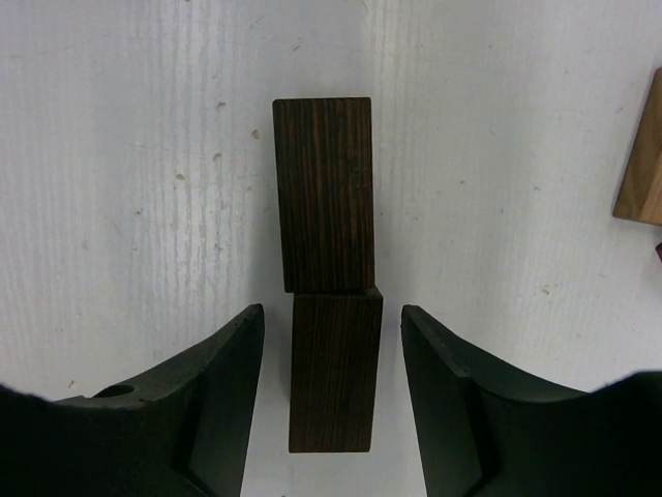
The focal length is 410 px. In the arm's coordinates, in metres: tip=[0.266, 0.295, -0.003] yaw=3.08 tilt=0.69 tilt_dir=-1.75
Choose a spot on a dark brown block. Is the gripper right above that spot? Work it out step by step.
Dark brown block: at (323, 137)
Where the gripper would land: (335, 303)
Error right in the picture ~ -0.006 m
Error up in the picture ~ 0.057 m
Picture right, in the arm's axes = (cos(yaw), sin(yaw)) = (cos(3.08), sin(3.08)) = (-0.998, 0.062)
Picture up, in the arm's axes = (-sin(yaw), cos(yaw)) = (-0.062, -0.998)
Move = error right * picture right + error up * picture up = -0.006 * (-0.998, 0.062) + 0.057 * (-0.062, -0.998) = (0.002, -0.057) m
Target = tip + move = (0.266, 0.295) + (0.002, -0.057) = (0.268, 0.238) m
Distance to move = sqrt(0.002**2 + (-0.057)**2) = 0.057 m
Lined up (within 0.02 m)? 0.057 >= 0.02, so no
